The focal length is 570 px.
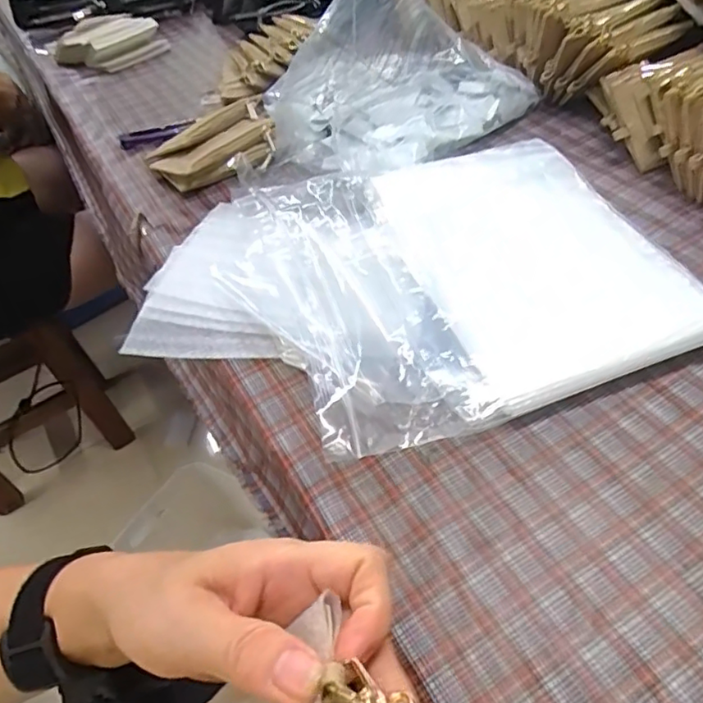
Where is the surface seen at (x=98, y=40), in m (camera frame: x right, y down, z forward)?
(-0.323, -0.397, 0.720)

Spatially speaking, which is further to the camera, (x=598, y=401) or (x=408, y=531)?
(x=598, y=401)

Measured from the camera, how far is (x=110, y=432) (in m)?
1.233

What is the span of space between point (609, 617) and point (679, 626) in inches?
1.08

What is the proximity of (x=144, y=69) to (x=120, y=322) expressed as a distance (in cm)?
87.1

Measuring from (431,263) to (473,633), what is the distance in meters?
0.212

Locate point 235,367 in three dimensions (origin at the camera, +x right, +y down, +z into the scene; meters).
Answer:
(-0.072, 0.010, 0.355)

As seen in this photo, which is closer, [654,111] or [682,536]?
[682,536]

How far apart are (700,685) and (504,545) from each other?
0.088 m

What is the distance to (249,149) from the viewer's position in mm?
503

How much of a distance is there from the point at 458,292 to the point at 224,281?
160 mm

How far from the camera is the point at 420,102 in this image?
0.518 m

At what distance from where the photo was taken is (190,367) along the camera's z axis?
1.501 ft

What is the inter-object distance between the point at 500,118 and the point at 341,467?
0.368 metres

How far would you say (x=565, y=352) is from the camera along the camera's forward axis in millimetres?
322

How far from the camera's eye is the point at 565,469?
290 mm

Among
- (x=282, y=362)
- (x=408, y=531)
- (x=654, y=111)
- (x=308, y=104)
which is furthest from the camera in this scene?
(x=308, y=104)

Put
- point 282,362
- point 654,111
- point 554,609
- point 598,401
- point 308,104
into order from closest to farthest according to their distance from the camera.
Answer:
point 554,609, point 598,401, point 282,362, point 654,111, point 308,104

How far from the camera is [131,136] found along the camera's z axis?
1.869ft

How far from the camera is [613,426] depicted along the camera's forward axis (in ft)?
0.995

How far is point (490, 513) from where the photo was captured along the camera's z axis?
0.277 m

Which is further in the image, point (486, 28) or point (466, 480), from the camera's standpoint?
point (486, 28)

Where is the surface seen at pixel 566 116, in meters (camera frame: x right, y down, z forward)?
(0.203, -0.222, 0.529)
